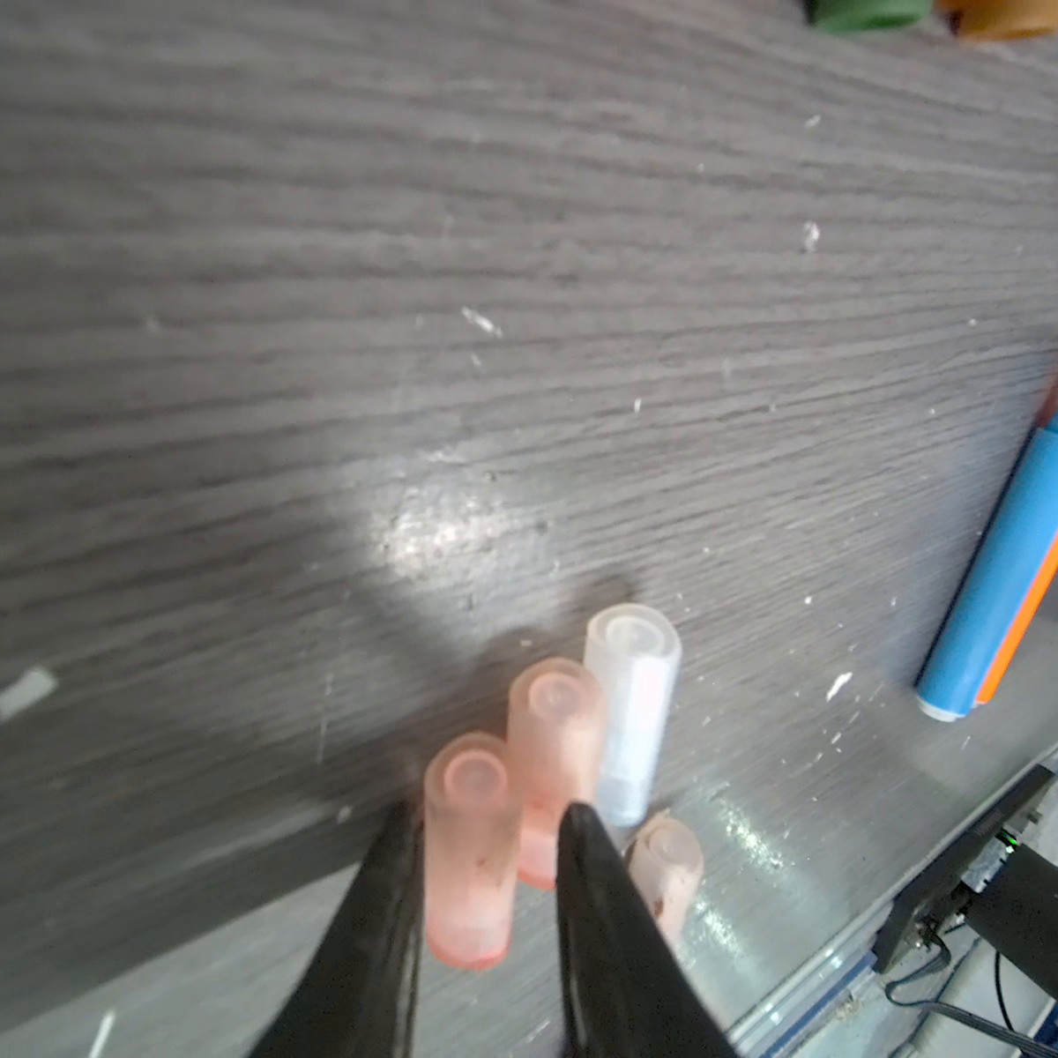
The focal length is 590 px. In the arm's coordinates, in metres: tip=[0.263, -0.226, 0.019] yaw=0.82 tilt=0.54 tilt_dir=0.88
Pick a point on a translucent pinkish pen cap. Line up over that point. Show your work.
Translucent pinkish pen cap: pixel (474, 795)
Going straight down, the gripper lands at: (482, 847)
Error right in the image ≈ -0.001 m
Error up in the image ≈ 0.011 m
Image right, in the arm's axes = (cos(yaw), sin(yaw)) = (cos(0.82), sin(0.82)) = (0.682, 0.731)
Image up, in the arm's axes = (-sin(yaw), cos(yaw)) = (-0.731, 0.682)
Move = error right * image right + error up * image up = -0.001 * (0.682, 0.731) + 0.011 * (-0.731, 0.682) = (-0.009, 0.007) m
Goal = tip + move = (0.263, -0.226) + (-0.009, 0.007) = (0.254, -0.219) m
Length of the move = sqrt((-0.009)^2 + 0.007^2) = 0.011 m
Lined up before moving (within 0.02 m)? 0.011 < 0.02, so yes
